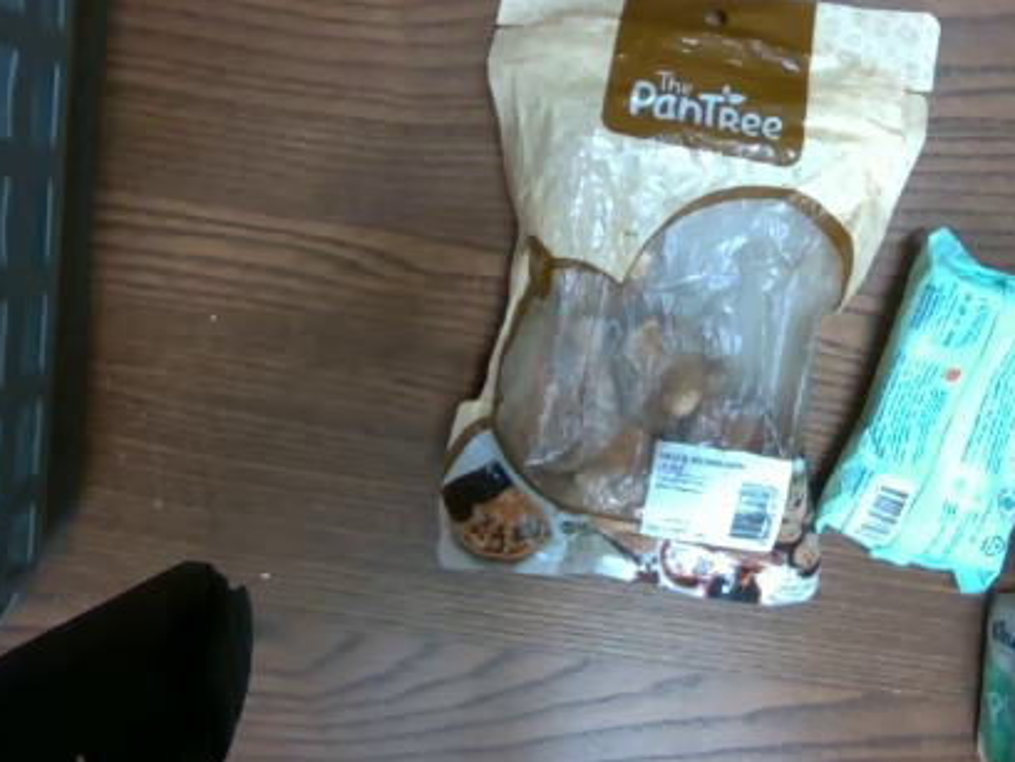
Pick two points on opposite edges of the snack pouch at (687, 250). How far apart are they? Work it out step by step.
Real span ≈ 21.4 cm
Edges: (646, 579), (719, 0)
Apparent span = √((719 − 646)² + (579 − 0)²) = 584 px
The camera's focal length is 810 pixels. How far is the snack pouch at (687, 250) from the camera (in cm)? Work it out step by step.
Depth = focal length × real span ÷ apparent span = 810 × 21.4 ÷ 584 = 29.7 cm
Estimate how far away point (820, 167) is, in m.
0.281
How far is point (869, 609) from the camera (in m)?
0.333
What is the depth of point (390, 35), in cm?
29.9
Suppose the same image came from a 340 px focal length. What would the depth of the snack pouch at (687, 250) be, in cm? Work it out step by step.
Depth = focal length × real span ÷ apparent span = 340 × 21.4 ÷ 584 = 12.5 cm
